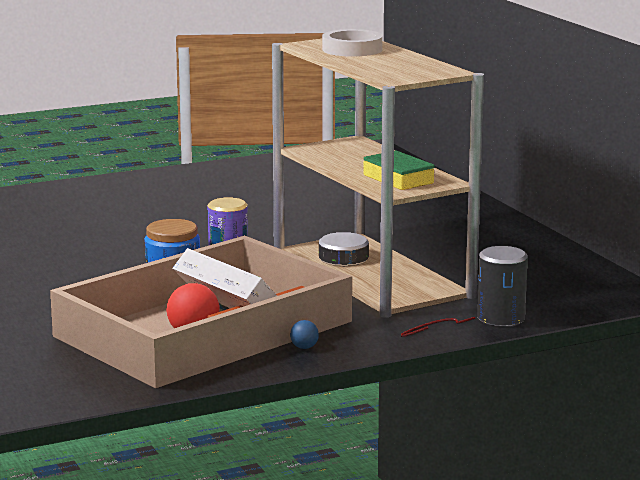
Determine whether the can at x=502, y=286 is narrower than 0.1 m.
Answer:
Yes.
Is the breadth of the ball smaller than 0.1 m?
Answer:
Yes.
